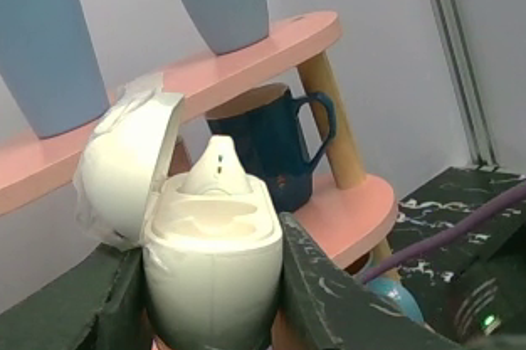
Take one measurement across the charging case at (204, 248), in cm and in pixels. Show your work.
Physical size: about 4.8 cm
Opposite edges: (112, 108), (263, 339)
Size in pixels = sqrt((263 - 112)^2 + (339 - 108)^2) = 276 px
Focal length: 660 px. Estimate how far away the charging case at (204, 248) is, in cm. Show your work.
Distance from the camera = focal length * physical size / size in pixels = 660 * 4.8 / 276 = 11.5 cm
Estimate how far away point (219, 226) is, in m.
0.110
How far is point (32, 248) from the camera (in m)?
0.739
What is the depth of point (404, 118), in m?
1.003
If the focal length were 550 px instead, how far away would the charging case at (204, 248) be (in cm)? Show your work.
Distance from the camera = focal length * physical size / size in pixels = 550 * 4.8 / 276 = 9.6 cm
